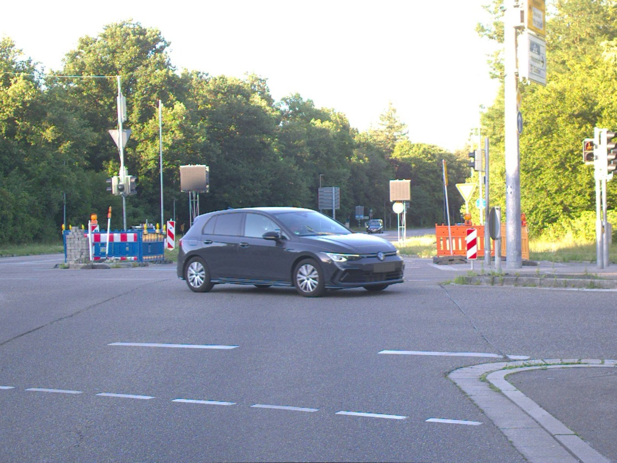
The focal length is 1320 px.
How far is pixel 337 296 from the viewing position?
68.9 ft

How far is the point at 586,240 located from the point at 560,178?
7675 mm

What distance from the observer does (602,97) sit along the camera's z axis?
61.9m

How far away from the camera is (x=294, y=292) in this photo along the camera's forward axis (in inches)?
830

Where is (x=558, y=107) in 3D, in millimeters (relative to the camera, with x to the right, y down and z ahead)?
(11478, -5668, 60515)

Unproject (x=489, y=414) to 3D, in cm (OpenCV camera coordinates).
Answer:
(131, 132, 957)

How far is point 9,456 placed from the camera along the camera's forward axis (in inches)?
318

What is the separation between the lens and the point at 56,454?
26.7 ft

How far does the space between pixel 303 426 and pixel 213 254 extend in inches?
527

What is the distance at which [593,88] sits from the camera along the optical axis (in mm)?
61789

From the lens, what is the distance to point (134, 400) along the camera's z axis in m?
10.3

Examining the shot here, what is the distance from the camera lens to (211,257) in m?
22.5

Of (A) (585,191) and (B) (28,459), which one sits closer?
(B) (28,459)

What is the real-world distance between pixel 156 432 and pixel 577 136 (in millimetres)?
52809

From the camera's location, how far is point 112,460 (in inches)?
312

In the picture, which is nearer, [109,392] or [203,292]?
[109,392]

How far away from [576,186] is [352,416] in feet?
169

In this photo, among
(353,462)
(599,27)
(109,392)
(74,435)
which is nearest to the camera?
(353,462)

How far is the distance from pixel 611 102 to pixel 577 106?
1874mm

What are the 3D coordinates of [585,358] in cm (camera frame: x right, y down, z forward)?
(269, 122, 1284)

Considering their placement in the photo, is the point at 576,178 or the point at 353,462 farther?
the point at 576,178

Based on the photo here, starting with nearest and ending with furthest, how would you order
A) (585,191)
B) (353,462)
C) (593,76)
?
(353,462), (585,191), (593,76)

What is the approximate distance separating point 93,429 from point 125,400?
4.43 ft
